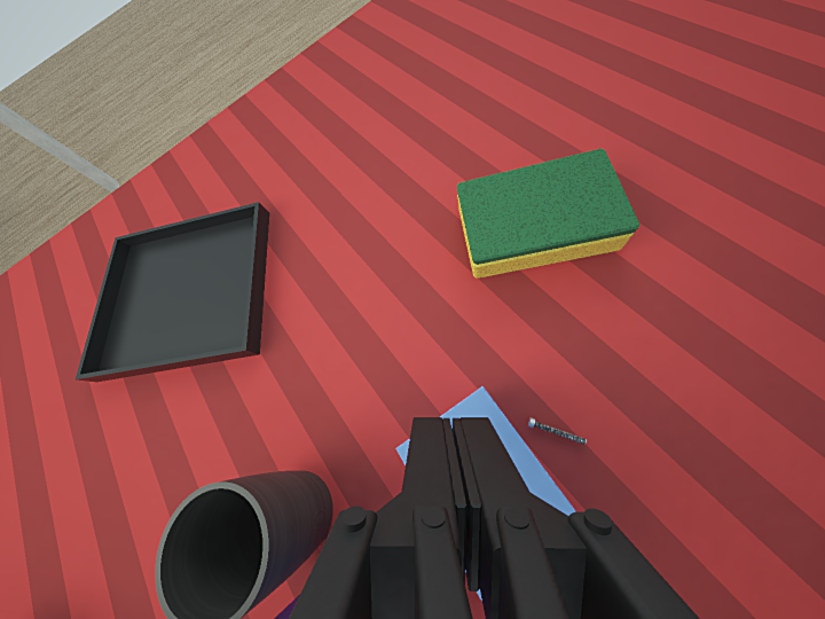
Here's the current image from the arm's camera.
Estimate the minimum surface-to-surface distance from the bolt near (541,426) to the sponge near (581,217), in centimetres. 8 cm
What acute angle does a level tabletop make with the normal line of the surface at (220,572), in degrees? 2 deg
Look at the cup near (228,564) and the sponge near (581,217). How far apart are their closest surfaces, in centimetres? 14 cm
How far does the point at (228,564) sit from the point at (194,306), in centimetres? 16 cm
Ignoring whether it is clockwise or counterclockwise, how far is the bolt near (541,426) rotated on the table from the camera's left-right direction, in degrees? 20 deg
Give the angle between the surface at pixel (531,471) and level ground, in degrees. 0 deg
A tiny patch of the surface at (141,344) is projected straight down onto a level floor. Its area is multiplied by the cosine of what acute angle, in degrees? 0 deg
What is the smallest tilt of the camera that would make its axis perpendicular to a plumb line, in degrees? 67 deg
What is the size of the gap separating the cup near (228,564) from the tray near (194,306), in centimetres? 7 cm
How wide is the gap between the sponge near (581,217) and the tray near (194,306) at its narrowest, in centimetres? 14 cm
